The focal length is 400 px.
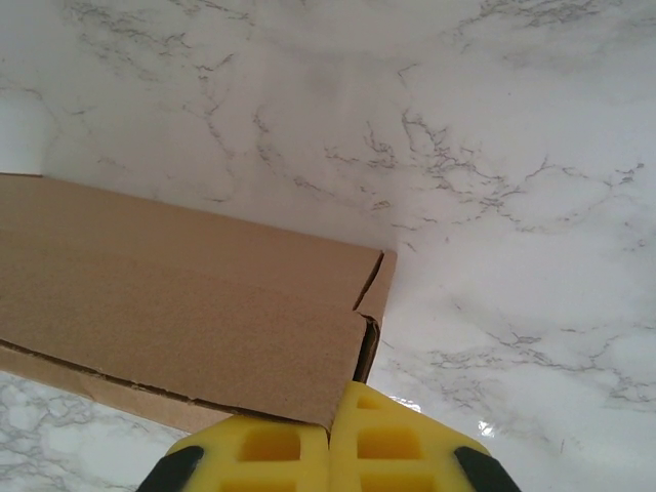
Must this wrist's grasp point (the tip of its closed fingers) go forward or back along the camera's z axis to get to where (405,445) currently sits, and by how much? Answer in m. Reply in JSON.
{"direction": "back", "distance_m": 0.023}

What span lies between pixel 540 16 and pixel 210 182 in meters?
0.239

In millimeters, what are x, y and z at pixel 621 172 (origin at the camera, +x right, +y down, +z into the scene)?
(180, -47, 245)

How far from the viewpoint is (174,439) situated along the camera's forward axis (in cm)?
31.9

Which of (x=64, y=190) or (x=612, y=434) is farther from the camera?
(x=64, y=190)

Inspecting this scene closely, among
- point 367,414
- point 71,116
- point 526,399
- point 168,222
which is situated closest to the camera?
point 367,414

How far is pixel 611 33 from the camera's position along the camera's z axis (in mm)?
238

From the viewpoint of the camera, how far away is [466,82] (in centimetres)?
25.5

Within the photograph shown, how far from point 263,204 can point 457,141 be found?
137mm

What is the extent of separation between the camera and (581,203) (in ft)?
0.821

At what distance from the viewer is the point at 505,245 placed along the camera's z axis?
0.261m

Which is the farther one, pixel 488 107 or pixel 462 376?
pixel 462 376

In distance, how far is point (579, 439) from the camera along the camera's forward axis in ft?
0.870

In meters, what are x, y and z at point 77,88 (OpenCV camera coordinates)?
(-0.190, -0.122, 0.303)

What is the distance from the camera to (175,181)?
297 mm

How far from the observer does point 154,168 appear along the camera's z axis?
0.299 meters

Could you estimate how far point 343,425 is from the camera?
0.235 feet

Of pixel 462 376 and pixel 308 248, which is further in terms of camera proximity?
pixel 462 376

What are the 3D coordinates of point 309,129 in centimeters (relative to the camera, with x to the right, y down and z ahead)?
(-1.3, -8.2, 27.6)

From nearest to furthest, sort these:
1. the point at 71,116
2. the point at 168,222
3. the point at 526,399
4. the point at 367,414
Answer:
the point at 367,414
the point at 168,222
the point at 526,399
the point at 71,116

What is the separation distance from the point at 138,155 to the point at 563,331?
1.056ft

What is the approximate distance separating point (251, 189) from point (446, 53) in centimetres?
15.6

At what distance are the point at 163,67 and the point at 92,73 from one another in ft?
0.192

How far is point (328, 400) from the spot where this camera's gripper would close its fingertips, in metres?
0.013

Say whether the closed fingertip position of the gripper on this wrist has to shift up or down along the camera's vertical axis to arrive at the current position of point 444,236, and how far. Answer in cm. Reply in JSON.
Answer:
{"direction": "up", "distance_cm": 4.5}

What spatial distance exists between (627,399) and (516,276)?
10.6 cm

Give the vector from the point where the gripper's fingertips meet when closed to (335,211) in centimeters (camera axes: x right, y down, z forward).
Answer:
(0.5, -6.2, 18.5)
